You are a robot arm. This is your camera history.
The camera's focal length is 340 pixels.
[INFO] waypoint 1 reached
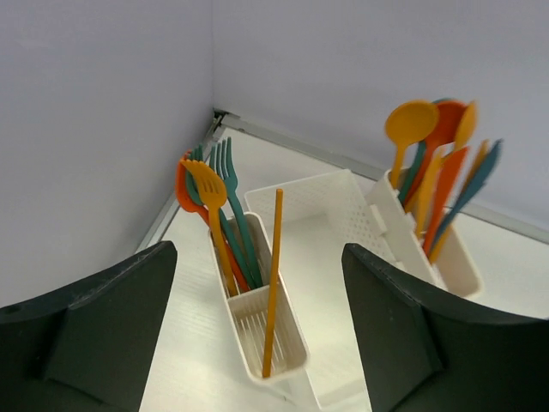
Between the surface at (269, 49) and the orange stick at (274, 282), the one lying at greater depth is the surface at (269, 49).
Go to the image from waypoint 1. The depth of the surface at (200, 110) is 47.1 centimetres.
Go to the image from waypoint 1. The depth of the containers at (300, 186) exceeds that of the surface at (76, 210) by 6.8 centimetres.
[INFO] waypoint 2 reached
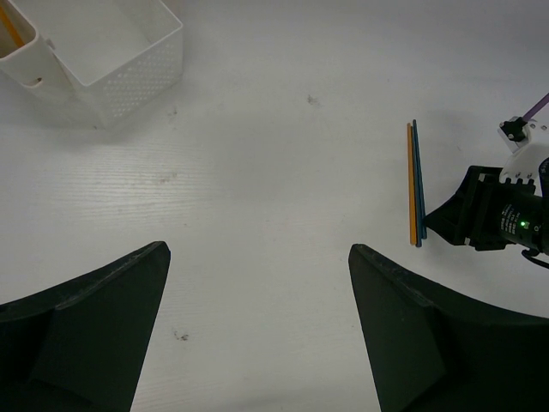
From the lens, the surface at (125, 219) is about 38.6 centimetres away.
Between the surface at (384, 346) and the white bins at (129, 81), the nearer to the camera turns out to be the surface at (384, 346).
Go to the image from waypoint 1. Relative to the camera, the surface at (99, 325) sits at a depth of 8.6 centimetres.
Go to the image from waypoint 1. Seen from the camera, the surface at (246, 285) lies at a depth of 27.6 centimetres.
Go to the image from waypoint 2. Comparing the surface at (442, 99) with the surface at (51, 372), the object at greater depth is the surface at (442, 99).
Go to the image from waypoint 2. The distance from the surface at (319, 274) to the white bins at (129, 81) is 31.4 centimetres.
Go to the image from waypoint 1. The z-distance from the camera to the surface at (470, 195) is 26.6 centimetres.
